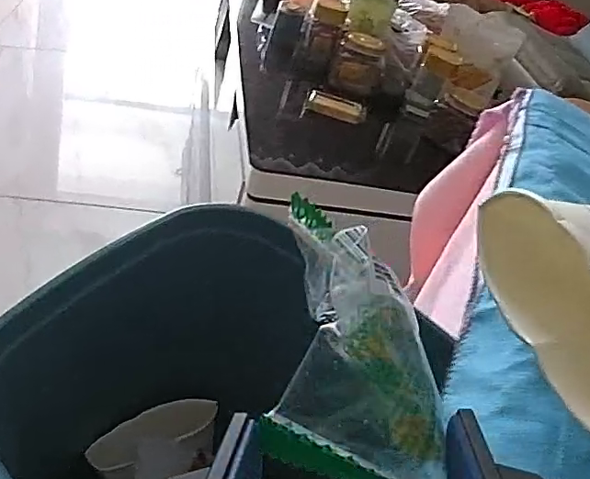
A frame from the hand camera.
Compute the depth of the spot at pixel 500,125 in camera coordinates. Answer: Roughly 0.472 meters from the viewpoint.
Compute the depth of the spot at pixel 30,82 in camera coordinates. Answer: Roughly 1.584 meters from the viewpoint.
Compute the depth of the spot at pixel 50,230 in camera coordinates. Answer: Roughly 1.155 meters from the viewpoint.
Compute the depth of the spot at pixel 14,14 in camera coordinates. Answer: Roughly 1.923 meters from the viewpoint.
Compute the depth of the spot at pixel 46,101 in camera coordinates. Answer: Roughly 1.534 meters from the viewpoint.
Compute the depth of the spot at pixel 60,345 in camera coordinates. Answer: Roughly 0.232 meters from the viewpoint.
